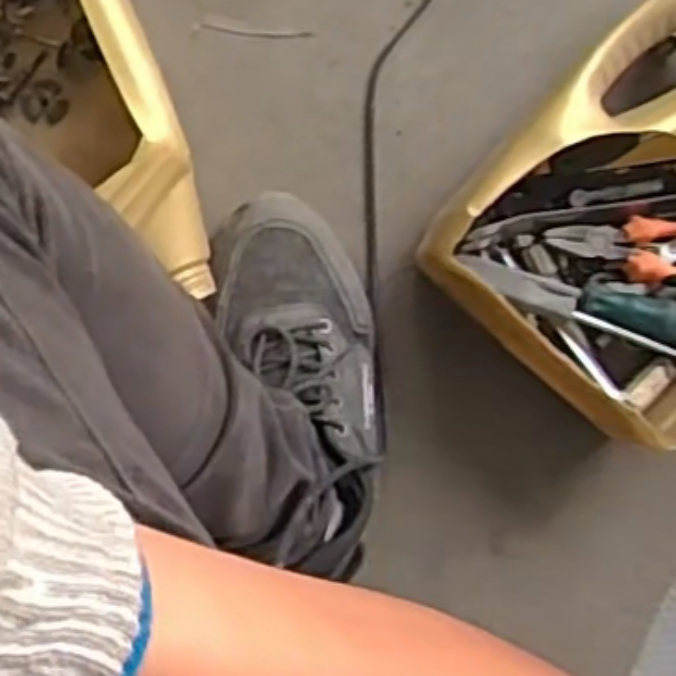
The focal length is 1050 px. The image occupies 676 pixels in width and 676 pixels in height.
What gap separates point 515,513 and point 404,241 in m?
0.21

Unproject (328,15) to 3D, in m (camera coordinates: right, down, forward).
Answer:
(-0.007, -0.230, 0.729)

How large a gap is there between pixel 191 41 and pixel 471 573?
16.88 inches

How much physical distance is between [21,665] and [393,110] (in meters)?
0.57

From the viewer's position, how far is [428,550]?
75.5cm

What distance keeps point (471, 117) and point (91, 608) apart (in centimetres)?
56.9

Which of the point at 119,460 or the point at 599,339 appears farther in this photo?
the point at 599,339

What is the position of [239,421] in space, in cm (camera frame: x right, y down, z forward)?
(-4.7, 3.9, 50.8)

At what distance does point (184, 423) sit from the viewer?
1.510ft

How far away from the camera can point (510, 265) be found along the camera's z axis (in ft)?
2.45

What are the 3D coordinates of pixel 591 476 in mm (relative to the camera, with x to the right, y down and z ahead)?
(184, 99, 773)

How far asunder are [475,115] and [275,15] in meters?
0.16

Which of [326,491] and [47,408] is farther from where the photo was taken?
[326,491]

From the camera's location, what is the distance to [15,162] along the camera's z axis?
35.0 cm

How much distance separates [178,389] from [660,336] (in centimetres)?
43.6

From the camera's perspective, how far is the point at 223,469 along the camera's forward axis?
1.667 ft

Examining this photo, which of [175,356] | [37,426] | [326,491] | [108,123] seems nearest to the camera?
[37,426]

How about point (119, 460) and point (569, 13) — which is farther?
point (569, 13)

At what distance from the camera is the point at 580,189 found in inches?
28.69

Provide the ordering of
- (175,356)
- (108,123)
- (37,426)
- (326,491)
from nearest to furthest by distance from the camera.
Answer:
(37,426), (175,356), (326,491), (108,123)

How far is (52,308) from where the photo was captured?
0.35 metres

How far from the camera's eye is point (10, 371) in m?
0.32

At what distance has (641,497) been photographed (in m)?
0.78
